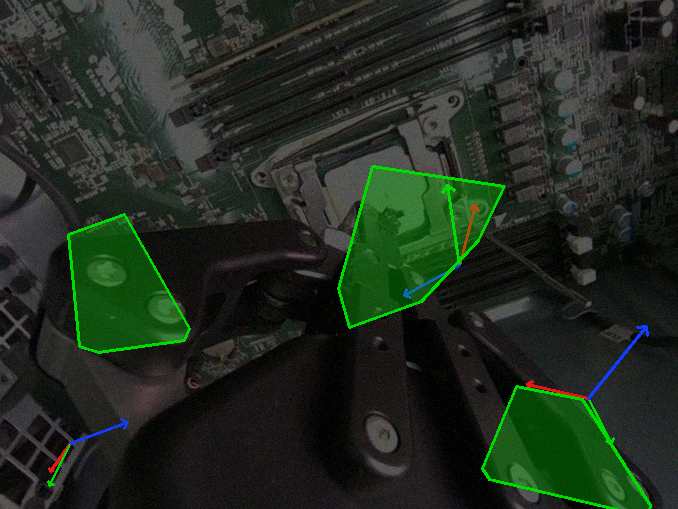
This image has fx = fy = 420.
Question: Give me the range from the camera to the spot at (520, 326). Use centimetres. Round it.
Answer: 23

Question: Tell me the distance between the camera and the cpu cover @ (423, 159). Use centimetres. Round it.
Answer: 19

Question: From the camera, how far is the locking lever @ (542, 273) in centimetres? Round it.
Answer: 22

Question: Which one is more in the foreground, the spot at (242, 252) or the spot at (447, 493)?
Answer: spot at (447, 493)

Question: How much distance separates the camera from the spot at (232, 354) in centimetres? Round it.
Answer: 25

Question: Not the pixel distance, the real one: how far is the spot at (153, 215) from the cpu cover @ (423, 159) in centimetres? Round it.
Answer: 13

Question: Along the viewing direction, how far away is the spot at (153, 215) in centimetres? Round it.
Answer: 21

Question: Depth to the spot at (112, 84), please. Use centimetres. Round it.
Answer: 18

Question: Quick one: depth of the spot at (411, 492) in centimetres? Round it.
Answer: 6

